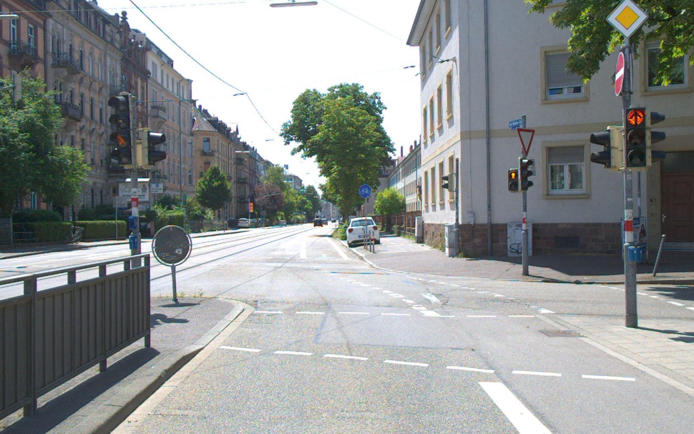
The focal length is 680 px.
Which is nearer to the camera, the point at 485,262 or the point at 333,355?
the point at 333,355

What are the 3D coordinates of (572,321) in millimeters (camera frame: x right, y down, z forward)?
(3435, 1523, 10284)

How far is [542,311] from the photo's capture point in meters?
11.4

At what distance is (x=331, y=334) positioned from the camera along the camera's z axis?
355 inches

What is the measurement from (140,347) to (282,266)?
557 inches

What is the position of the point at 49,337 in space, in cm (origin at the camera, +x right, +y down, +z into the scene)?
(-223, 86, 508)

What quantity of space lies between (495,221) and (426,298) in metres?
10.5

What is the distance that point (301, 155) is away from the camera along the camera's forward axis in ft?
216

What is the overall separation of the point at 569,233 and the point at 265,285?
447 inches

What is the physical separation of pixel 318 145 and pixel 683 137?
3973 centimetres

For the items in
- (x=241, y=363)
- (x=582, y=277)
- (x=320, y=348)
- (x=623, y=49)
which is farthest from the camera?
(x=582, y=277)

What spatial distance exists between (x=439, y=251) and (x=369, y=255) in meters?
2.86

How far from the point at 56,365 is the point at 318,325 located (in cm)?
504

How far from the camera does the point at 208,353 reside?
768 centimetres

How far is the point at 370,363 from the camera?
7250 mm

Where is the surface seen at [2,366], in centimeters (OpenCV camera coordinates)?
(-220, 91, 431)

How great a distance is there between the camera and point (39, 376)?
479cm

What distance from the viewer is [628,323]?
392 inches

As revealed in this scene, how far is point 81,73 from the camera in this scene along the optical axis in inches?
2230

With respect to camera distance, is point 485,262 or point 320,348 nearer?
point 320,348

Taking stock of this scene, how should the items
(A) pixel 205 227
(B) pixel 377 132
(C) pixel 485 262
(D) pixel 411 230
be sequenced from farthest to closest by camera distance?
(A) pixel 205 227, (B) pixel 377 132, (D) pixel 411 230, (C) pixel 485 262

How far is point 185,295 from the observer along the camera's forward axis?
41.6 feet

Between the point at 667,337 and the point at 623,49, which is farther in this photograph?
the point at 623,49
